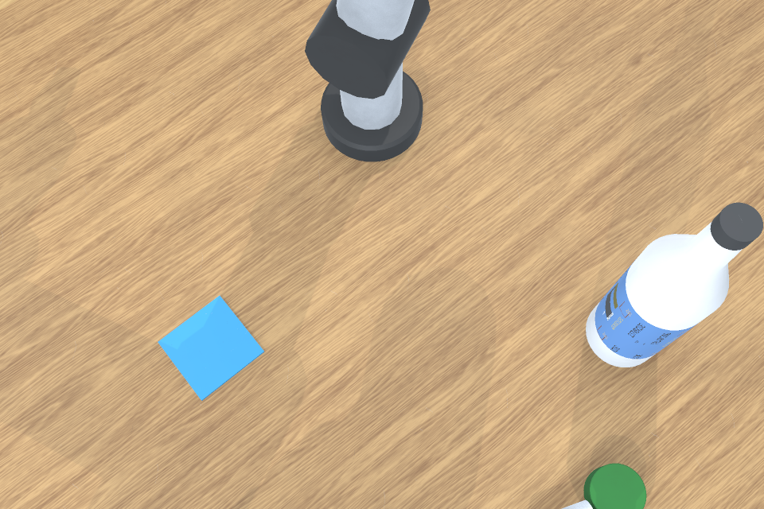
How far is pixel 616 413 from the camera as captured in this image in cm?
78.9

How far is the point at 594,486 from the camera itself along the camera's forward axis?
0.738m

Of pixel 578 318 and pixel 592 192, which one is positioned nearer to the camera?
pixel 578 318

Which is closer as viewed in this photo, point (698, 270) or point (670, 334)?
point (698, 270)

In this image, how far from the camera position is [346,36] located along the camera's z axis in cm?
70.2

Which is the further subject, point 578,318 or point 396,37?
point 578,318

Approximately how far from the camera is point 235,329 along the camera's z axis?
0.823 m

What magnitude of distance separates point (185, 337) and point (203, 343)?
21 millimetres

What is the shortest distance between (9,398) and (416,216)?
0.477 m

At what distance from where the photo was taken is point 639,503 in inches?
28.79

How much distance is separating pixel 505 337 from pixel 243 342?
0.921 ft

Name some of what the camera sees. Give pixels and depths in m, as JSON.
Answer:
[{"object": "bottle", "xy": [670, 289], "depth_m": 0.617}]

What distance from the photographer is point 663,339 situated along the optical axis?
27.41 inches

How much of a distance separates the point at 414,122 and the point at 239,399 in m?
0.362

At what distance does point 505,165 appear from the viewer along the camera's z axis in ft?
2.925

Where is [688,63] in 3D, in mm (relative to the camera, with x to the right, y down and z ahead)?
(376, -234, 937)

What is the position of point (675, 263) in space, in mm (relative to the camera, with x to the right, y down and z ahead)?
(233, 7, 607)

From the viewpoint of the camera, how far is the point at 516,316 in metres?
0.827
